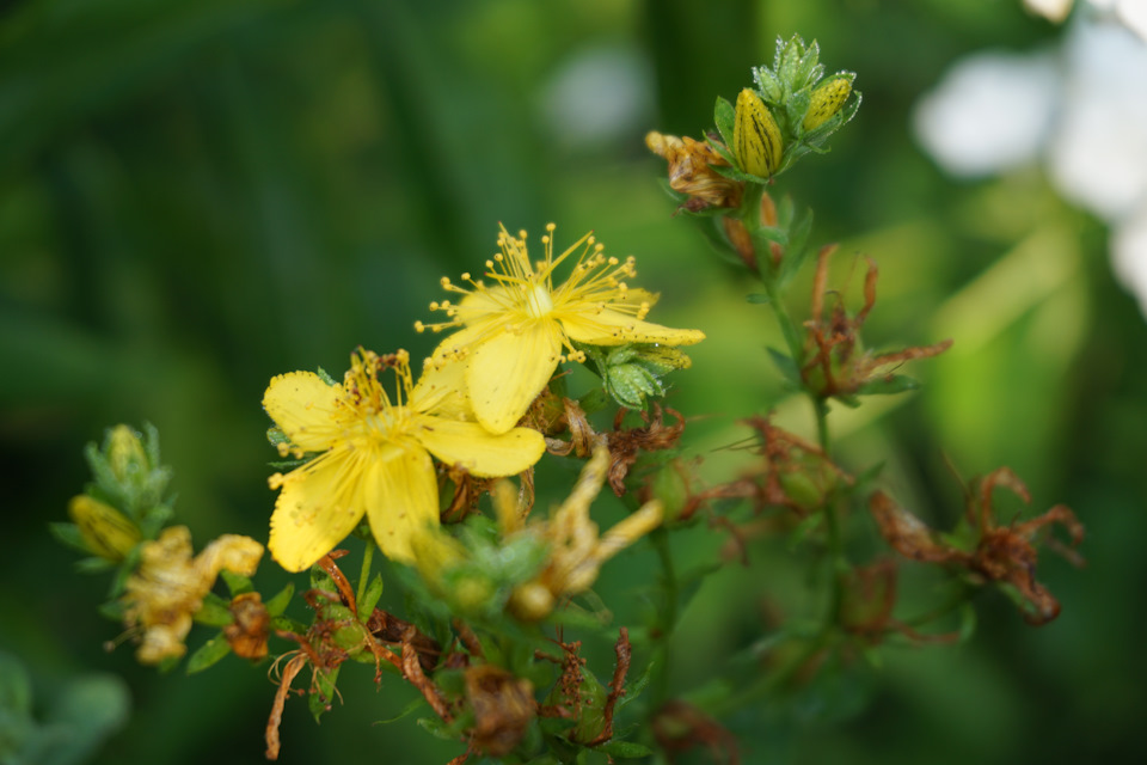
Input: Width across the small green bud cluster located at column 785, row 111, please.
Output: 0.4 inches
